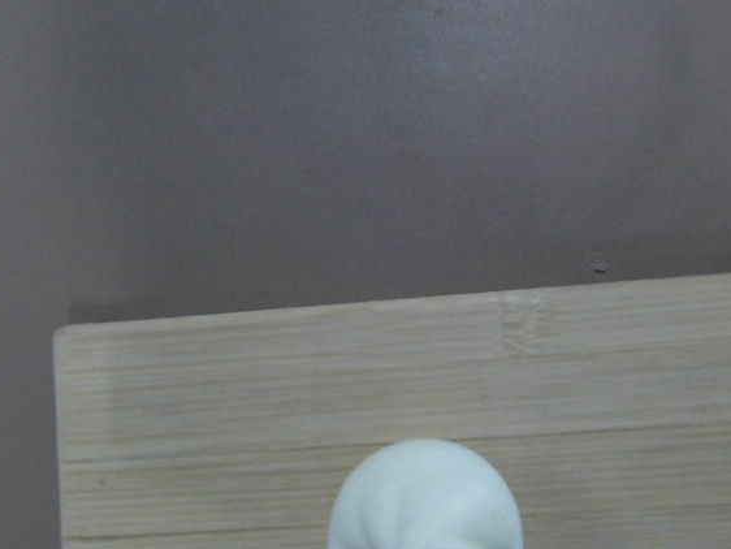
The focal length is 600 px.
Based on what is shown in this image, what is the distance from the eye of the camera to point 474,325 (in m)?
0.18

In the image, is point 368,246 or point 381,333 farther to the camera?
point 368,246

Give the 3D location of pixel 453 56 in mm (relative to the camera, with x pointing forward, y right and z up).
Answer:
(202, 30, 74)

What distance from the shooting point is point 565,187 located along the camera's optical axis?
0.20m

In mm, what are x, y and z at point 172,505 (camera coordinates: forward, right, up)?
(184, -58, -70)

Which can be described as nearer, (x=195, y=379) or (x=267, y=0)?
(x=195, y=379)

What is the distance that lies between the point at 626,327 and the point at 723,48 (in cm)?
10.1

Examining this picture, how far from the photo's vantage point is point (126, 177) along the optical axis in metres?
0.21

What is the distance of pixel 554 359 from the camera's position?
0.578ft

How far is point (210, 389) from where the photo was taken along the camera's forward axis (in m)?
0.18

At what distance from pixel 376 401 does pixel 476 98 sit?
0.345ft

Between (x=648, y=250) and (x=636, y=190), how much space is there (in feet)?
0.07

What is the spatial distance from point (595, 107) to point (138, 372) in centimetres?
17.0

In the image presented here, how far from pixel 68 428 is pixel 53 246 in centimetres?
6.4

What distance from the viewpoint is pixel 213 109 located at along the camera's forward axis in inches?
8.24

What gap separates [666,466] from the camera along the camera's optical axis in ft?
0.56

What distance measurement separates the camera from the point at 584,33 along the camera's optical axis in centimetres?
19.8

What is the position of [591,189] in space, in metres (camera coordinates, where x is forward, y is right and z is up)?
(0.196, 0.074, 0.028)

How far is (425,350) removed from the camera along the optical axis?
0.18m

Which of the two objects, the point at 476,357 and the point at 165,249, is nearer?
the point at 476,357

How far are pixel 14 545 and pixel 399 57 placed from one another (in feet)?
0.70
